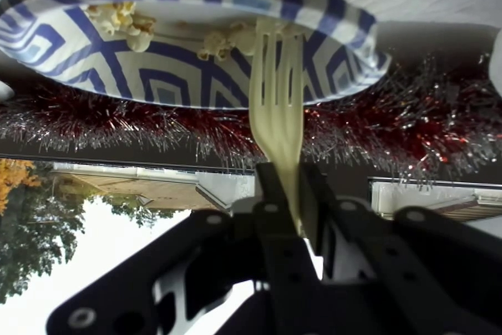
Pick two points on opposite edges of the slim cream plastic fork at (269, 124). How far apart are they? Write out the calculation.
Actual size ≈ 2.3 cm
Edges: (250, 124), (303, 124)
Apparent size = 303 - 250 = 53 px
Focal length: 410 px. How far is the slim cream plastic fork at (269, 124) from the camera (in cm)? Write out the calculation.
Distance from the camera = focal length × actual size / apparent size = 410 × 2.3 / 53 = 17.8 cm
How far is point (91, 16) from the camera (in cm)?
16.7
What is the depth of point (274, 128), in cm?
17.4
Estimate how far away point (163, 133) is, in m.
0.341
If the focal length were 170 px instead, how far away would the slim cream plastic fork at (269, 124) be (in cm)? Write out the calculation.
Distance from the camera = focal length × actual size / apparent size = 170 × 2.3 / 53 = 7.4 cm
